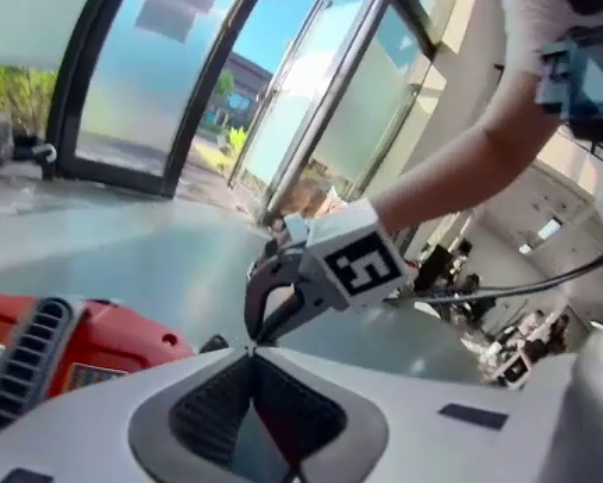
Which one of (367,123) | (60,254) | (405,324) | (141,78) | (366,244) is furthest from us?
(367,123)

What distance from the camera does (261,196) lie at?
1771mm

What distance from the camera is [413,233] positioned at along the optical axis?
9.099 ft

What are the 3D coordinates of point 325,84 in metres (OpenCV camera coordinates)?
(0.226, -1.143, 1.386)

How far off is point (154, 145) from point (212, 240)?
2.276 ft

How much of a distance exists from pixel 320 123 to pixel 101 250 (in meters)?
1.595

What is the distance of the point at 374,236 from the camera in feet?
0.597

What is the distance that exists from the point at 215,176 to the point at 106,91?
1608 millimetres

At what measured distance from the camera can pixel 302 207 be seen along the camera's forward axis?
6.385 ft

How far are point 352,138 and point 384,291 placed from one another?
2015 millimetres

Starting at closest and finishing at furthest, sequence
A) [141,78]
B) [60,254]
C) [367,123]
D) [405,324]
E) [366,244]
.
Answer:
[366,244] → [60,254] → [141,78] → [405,324] → [367,123]

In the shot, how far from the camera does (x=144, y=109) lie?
86.3 cm

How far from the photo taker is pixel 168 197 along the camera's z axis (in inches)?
47.62

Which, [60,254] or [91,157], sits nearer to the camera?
[60,254]

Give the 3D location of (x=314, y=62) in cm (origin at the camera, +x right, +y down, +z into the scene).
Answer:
(17.6, -143.1, 144.4)

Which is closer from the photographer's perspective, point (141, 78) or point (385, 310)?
point (141, 78)

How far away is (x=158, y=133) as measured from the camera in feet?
3.202

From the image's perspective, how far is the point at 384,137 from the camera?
2.078 metres

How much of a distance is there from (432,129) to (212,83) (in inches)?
82.11

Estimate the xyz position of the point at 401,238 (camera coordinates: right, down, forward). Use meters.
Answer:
(1.243, -0.048, 2.621)

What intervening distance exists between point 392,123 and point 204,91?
72.25 inches

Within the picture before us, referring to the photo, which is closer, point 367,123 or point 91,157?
point 91,157

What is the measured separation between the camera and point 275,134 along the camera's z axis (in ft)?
5.627
